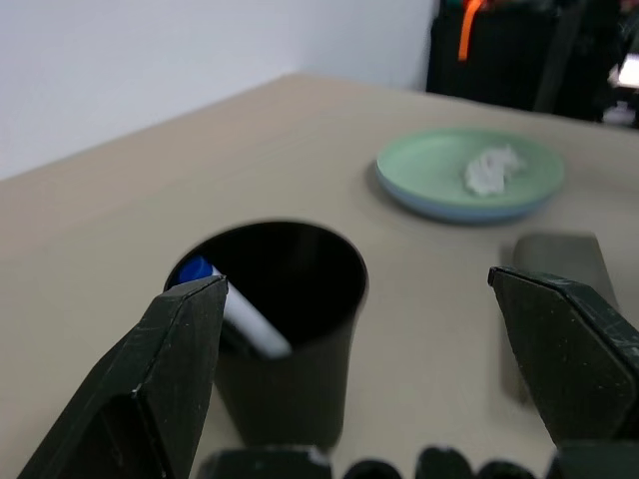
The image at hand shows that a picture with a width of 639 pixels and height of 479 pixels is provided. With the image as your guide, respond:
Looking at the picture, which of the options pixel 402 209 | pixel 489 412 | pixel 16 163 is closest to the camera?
pixel 489 412

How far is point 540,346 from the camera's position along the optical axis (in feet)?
0.272

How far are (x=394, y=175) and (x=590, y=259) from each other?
0.211m

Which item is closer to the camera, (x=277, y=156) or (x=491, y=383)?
(x=491, y=383)

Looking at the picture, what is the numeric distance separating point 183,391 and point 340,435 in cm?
18.5

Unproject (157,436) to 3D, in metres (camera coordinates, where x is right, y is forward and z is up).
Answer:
(-0.026, 0.062, -0.031)

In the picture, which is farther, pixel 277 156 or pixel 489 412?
pixel 277 156

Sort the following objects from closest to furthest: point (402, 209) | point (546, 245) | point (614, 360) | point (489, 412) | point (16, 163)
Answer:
1. point (614, 360)
2. point (489, 412)
3. point (546, 245)
4. point (402, 209)
5. point (16, 163)

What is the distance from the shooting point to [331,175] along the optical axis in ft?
1.594

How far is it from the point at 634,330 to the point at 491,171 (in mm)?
398

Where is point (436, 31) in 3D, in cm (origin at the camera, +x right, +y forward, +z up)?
(35.8, 119.1, 64.6)

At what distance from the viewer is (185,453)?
2.80 inches

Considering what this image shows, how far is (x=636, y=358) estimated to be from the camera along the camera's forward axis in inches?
2.41

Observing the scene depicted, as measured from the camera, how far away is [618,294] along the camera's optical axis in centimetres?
31.5

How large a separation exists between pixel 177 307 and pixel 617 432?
0.079 m

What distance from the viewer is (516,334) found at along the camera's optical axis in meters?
0.093

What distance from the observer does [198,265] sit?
0.158 m

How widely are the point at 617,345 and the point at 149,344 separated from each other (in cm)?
7.7

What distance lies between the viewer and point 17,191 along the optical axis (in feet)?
1.625

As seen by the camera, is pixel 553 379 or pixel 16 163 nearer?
pixel 553 379

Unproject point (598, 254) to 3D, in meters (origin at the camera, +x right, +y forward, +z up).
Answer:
(0.223, 0.310, -0.010)

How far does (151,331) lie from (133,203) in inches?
17.25

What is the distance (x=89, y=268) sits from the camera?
0.369 m
